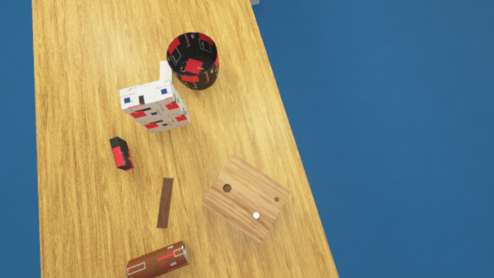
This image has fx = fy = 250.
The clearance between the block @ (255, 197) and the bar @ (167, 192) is 88 millimetres.
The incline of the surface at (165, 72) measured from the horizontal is 0 degrees.
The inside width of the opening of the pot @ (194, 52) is 126 millimetres.
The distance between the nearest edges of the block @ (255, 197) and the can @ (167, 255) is 90 millimetres.
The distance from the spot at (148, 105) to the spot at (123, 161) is 172 millimetres.
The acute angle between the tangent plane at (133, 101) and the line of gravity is 90 degrees.
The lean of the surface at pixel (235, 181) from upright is 90 degrees.
